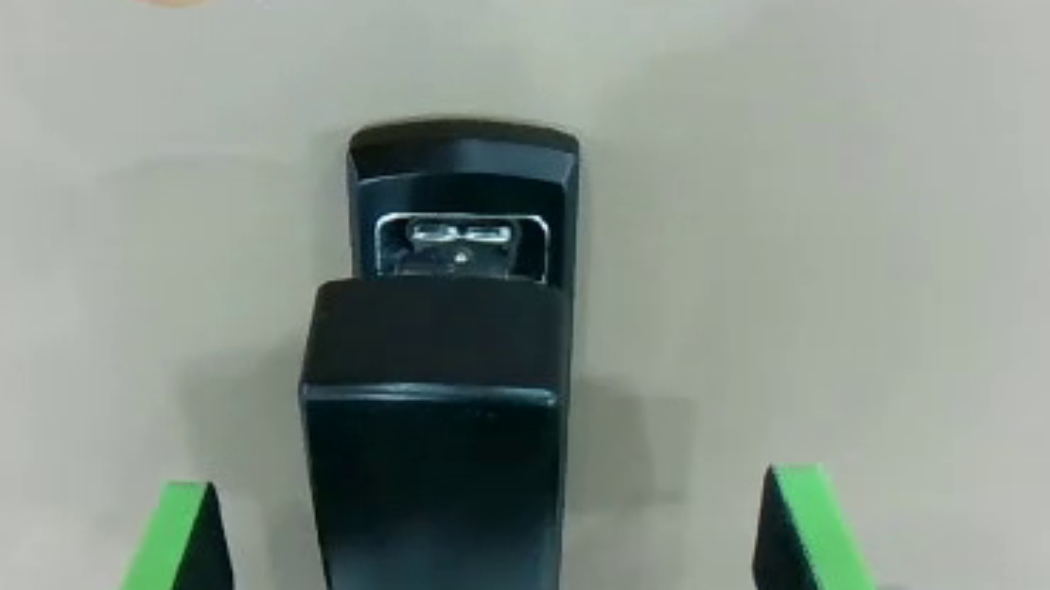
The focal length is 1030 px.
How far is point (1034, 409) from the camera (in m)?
0.16
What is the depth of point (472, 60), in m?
0.14
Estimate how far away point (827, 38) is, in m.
0.14
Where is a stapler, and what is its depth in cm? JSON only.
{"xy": [444, 477], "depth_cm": 10.7}
